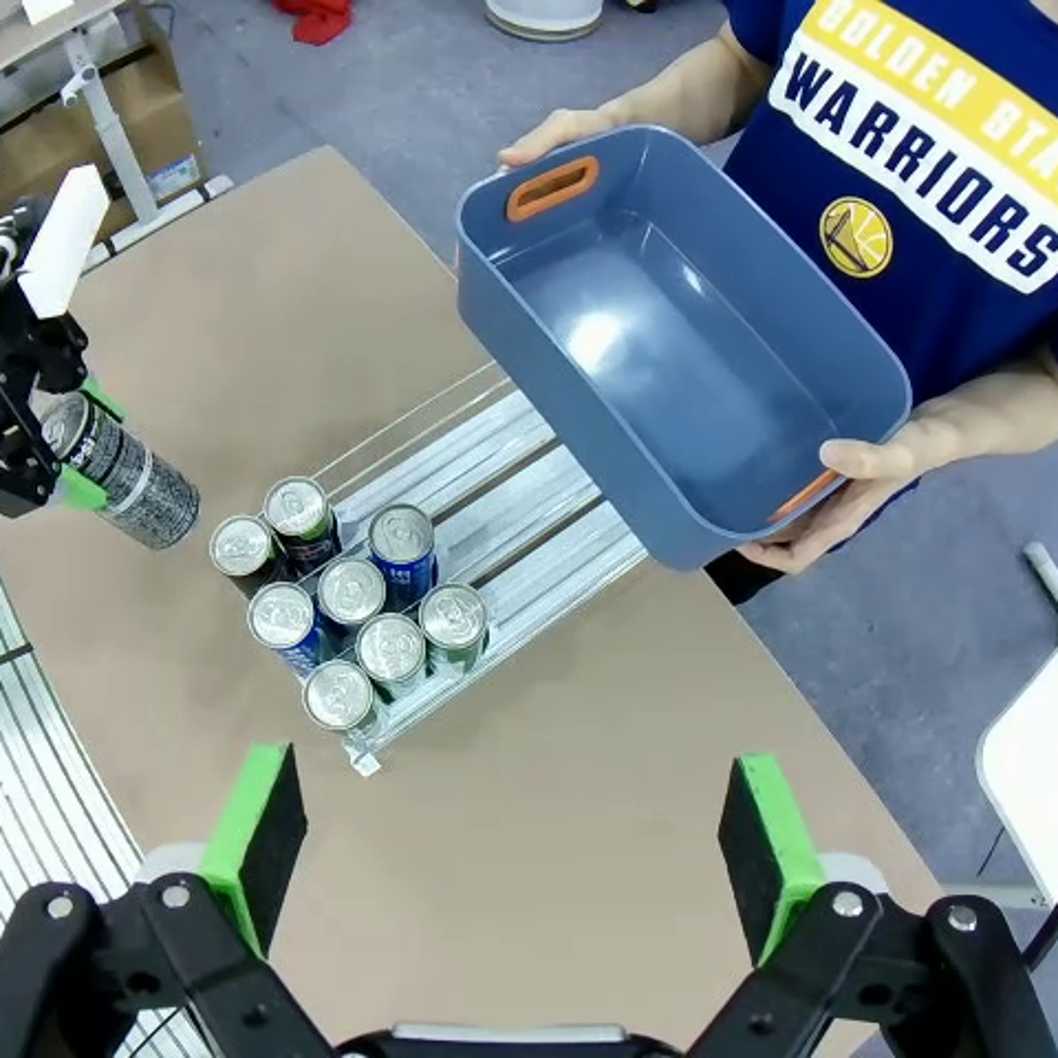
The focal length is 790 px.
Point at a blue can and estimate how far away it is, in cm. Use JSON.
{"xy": [400, 534], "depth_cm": 61.4}
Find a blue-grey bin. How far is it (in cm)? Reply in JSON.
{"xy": [688, 353], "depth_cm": 56.2}
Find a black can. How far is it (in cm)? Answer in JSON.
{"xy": [150, 501], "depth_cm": 44.9}
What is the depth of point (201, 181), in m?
1.911
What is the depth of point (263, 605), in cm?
58.8
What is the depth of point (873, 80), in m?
0.441
